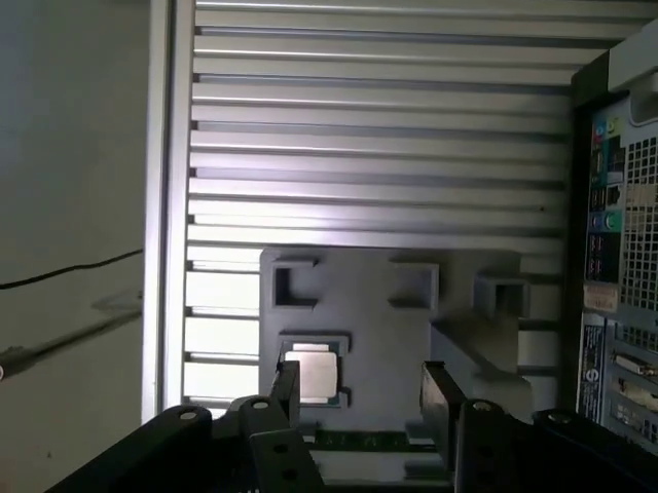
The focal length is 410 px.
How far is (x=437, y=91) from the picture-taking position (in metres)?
0.338

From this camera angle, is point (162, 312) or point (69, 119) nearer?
point (162, 312)

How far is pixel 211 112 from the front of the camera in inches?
13.46

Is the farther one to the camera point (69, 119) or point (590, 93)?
point (69, 119)

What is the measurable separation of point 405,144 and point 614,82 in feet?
0.488

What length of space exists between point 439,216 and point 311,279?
0.121 m

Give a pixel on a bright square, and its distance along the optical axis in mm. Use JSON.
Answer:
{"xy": [311, 372], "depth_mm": 327}

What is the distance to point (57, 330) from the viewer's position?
1193 mm

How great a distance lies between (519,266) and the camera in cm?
33.9

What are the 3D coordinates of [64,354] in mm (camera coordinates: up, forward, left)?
(-309, 1198, 792)

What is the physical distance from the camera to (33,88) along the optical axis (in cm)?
117.1

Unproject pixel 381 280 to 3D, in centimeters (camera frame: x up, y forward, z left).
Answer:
(-2.5, 33.9, -4.3)

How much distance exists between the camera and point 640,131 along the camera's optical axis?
0.268 meters

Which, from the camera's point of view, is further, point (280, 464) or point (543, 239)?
point (543, 239)

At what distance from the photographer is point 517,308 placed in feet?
1.007

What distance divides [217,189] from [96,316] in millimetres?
1063

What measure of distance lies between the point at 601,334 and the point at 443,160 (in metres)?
0.190

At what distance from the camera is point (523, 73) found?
13.22 inches
